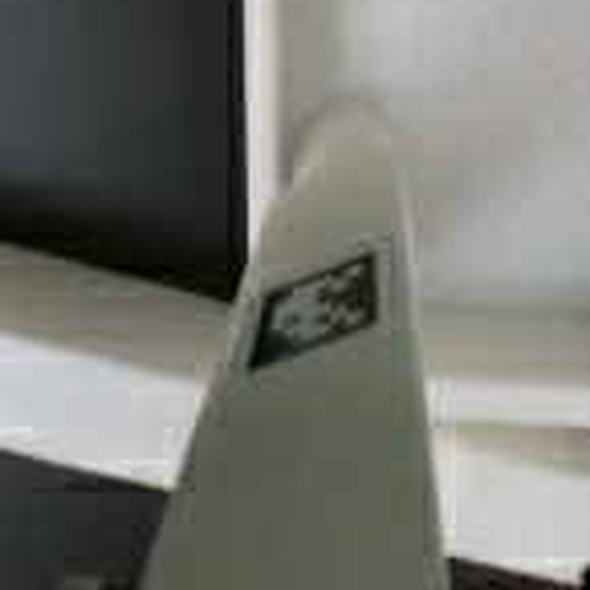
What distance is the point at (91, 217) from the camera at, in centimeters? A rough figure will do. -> Roughly 20 centimetres.
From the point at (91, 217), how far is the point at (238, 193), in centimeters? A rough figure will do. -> Around 4 centimetres, point to point.
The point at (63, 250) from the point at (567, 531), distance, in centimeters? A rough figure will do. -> Around 15 centimetres.
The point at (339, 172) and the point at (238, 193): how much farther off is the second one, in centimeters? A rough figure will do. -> by 4 centimetres
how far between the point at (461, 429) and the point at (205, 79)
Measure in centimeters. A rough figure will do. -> They're about 9 centimetres apart.
